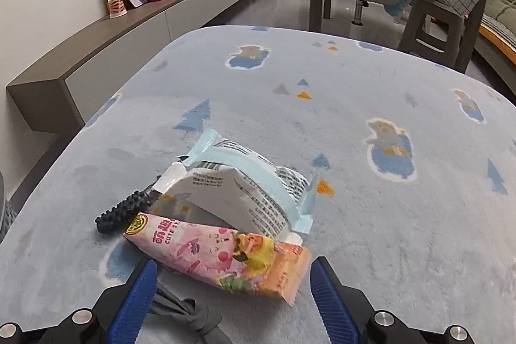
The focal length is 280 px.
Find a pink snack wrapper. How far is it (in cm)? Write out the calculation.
Pixel: (230, 260)
Edges: (209, 283), (221, 228)
Span in the image = sqrt((221 - 209)^2 + (283 - 228)^2) = 56 px
True span ≈ 3.4 cm
Depth = focal length * true span / span in the image = 280 * 3.4 / 56 = 17.0 cm
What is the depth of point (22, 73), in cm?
63.4
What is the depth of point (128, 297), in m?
0.086
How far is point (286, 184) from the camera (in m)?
0.183
